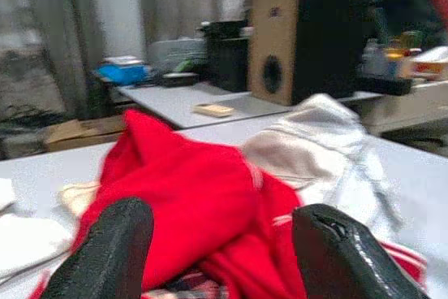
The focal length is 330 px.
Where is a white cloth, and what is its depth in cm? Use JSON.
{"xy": [318, 149], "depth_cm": 40.7}
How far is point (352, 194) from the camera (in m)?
0.364
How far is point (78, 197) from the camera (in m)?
0.491
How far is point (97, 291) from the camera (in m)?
0.061
